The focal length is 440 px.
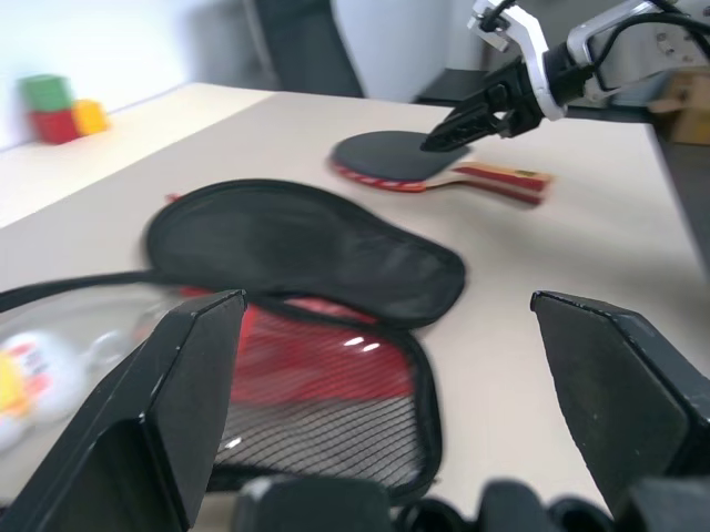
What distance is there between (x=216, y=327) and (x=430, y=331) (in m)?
0.222

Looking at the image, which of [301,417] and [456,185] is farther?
[456,185]

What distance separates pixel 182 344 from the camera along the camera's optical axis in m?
0.069

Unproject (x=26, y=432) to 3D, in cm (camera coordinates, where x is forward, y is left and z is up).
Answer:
(22.3, 16.9, -8.6)

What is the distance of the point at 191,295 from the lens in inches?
11.83

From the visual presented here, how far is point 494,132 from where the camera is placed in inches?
15.62

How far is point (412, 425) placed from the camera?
8.80 inches

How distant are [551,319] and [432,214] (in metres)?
0.333

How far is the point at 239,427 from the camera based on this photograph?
205mm

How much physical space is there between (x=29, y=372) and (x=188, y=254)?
143 millimetres

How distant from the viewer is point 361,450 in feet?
0.677

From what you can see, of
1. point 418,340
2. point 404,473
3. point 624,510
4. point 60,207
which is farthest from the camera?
point 60,207

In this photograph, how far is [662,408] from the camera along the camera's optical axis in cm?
6.2

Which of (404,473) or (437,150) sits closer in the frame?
(404,473)

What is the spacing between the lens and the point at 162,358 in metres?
0.066

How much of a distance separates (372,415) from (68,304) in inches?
8.68

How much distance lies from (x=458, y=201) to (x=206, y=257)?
0.825 feet

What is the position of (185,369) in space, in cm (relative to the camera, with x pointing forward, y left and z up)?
(6.8, 2.6, -1.6)

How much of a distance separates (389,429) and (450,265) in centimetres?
15.8

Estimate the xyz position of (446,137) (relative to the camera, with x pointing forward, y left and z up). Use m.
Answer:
(0.430, -0.090, 0.127)

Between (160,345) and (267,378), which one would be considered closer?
(160,345)

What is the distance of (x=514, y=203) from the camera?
1.451 feet

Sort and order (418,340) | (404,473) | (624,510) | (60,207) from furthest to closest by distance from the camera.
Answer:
(60,207), (418,340), (404,473), (624,510)
